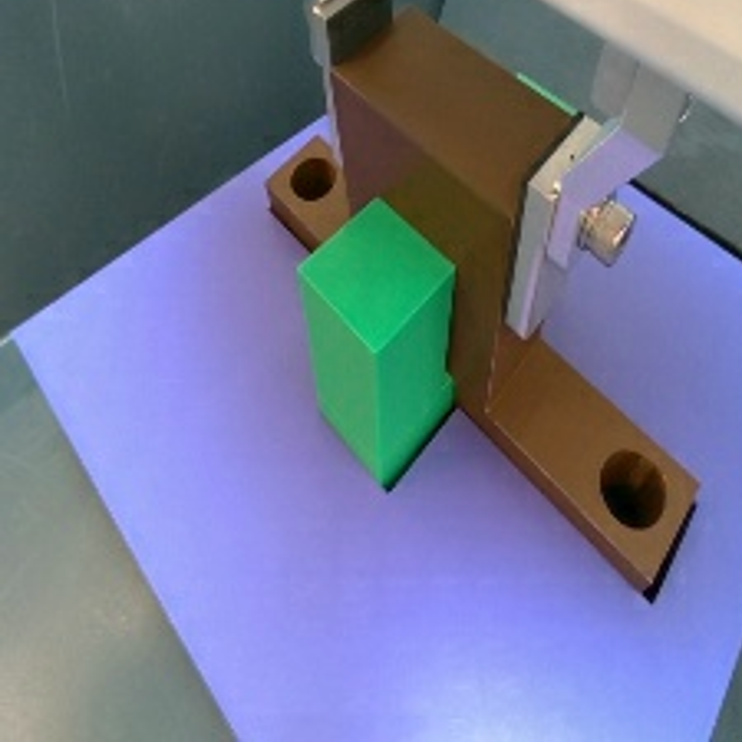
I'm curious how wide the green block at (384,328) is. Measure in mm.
I'd put it at 39 mm.
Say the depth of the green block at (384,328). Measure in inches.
I'd say 5.1 in.
